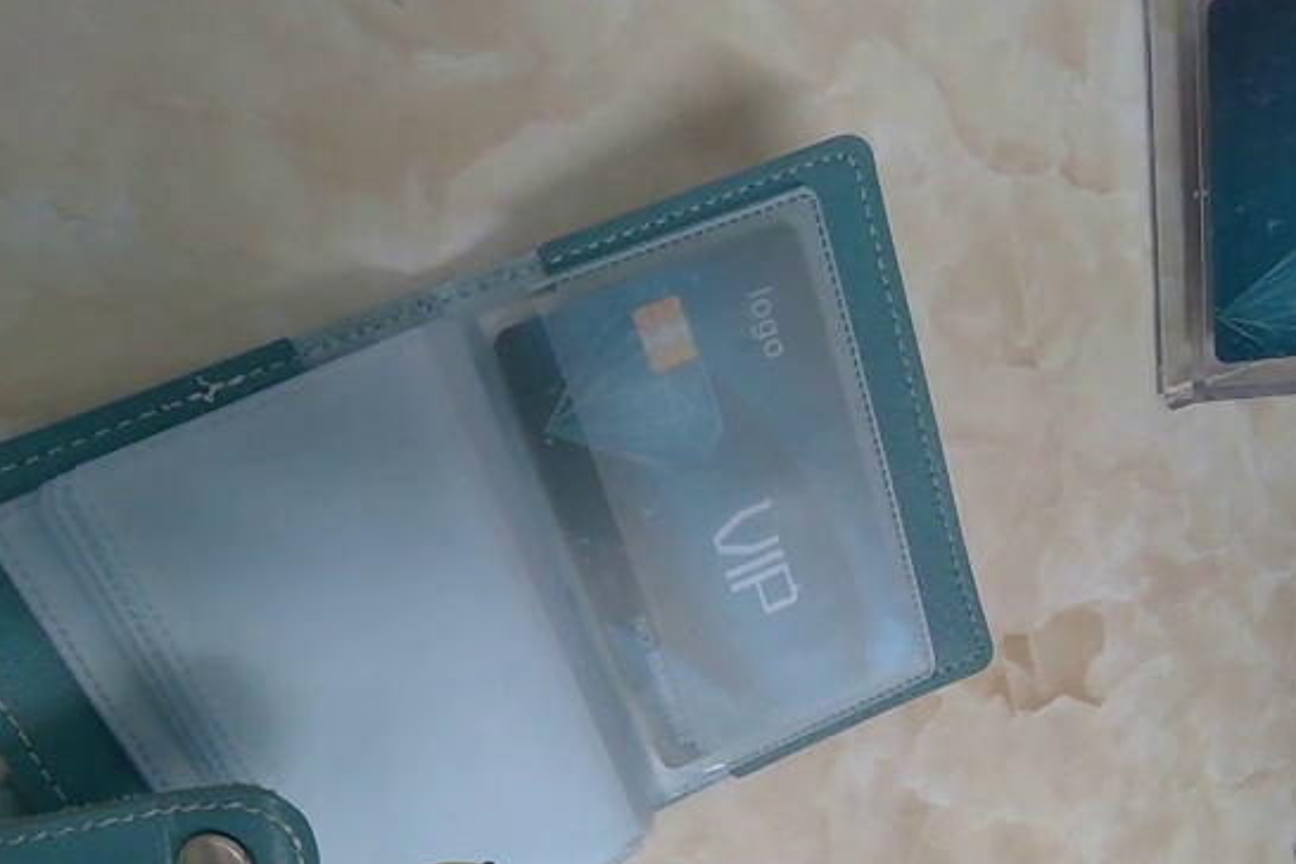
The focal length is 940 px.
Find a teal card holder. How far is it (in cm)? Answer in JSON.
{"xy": [737, 314], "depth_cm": 15.5}
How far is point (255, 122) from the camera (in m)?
0.13
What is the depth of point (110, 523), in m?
0.12
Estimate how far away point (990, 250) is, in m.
0.21
